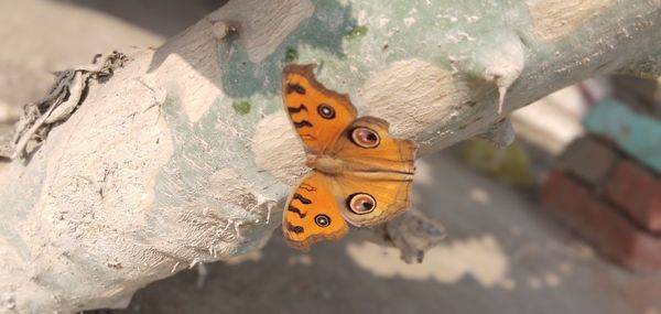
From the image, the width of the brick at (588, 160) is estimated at 0.3 ft.
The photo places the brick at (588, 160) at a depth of 6.8 ft.
